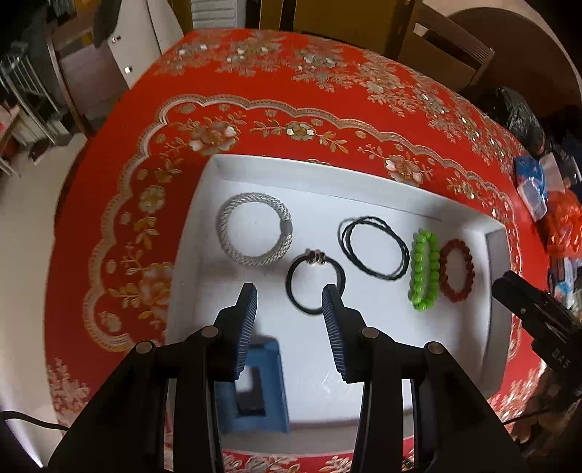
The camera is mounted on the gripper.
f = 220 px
Operator: Estimate how far from the lens the spot at pixel (303, 372) is. Measure in centimetres.
Robot: 14.6 cm
Operator: please estimate depth for the spot at pixel (225, 118)
Measure in centimetres.
Robot: 20.2 cm
Operator: Give the depth of the spot at pixel (189, 270) relative to the camera. Measure in centimetres.
Robot: 14.0 cm
Operator: What's the distance from my viewpoint to the spot at pixel (329, 236)? Measure in centimetres.
Robot: 17.6 cm
Operator: Could you check if the spot at pixel (222, 102) is closer to the camera than 10 cm?
Robot: no
Operator: Depth to the spot at pixel (332, 144), please. Measure in centimetres.
Robot: 20.8 cm
Operator: Depth estimate for the spot at pixel (223, 208), please. Measure in centimetres.
Robot: 17.0 cm
Operator: Please determine how far apart the spot at pixel (225, 118) and the spot at pixel (189, 270) are. Measure in centimetres.
Robot: 15.8 cm
